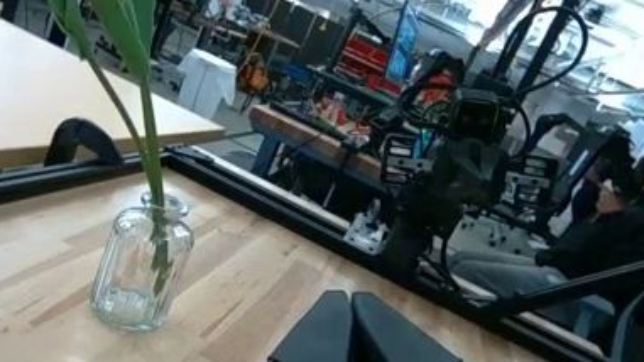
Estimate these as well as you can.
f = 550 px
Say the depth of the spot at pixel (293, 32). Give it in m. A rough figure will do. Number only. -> 4.9
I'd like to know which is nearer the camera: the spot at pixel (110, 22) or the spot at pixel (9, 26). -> spot at pixel (110, 22)
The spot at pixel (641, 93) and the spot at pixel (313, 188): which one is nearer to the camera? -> spot at pixel (313, 188)
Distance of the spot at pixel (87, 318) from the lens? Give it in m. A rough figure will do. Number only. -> 0.4
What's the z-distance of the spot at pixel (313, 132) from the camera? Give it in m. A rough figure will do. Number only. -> 1.9
